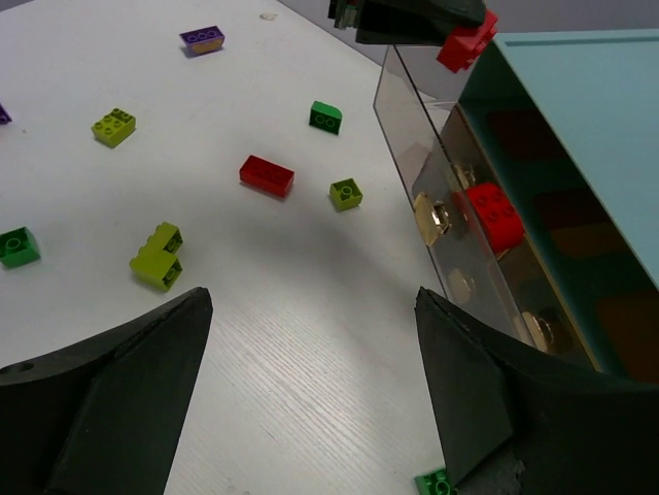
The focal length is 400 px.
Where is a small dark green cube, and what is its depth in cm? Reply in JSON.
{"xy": [19, 250], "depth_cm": 42.7}
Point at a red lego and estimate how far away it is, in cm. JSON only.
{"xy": [465, 43], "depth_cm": 27.1}
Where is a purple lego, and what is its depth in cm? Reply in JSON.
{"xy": [207, 40], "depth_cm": 63.1}
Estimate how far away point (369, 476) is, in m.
0.381
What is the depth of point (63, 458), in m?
0.068
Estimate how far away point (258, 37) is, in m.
0.688
